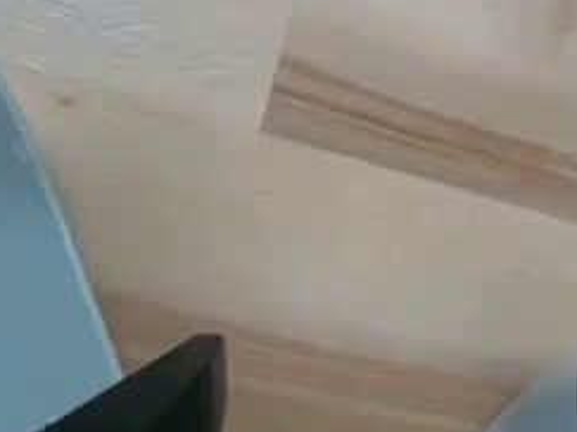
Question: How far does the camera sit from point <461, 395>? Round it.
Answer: around 23 centimetres

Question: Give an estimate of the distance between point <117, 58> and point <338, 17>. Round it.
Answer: around 6 centimetres

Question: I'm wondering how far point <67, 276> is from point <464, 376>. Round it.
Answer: around 12 centimetres

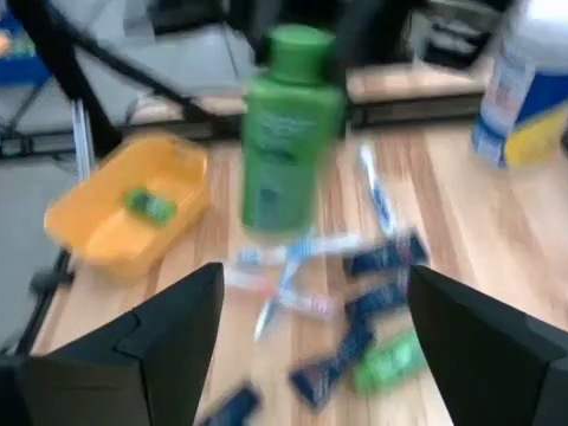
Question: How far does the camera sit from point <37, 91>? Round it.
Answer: around 261 centimetres

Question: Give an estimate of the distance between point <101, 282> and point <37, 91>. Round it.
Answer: around 272 centimetres

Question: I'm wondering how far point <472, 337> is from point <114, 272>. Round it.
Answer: around 47 centimetres

